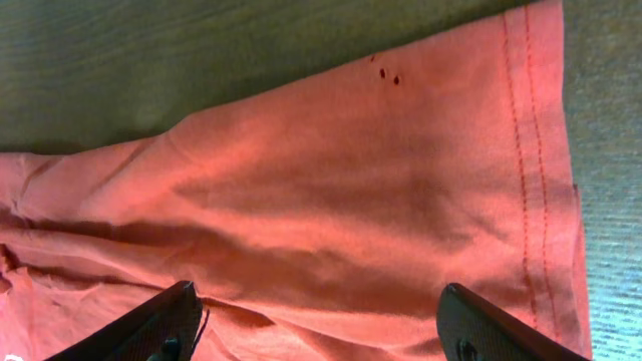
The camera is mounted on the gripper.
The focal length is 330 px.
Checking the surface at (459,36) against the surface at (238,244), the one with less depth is the surface at (459,36).
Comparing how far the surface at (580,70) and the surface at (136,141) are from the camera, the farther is the surface at (136,141).
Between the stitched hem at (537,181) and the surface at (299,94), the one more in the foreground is the stitched hem at (537,181).
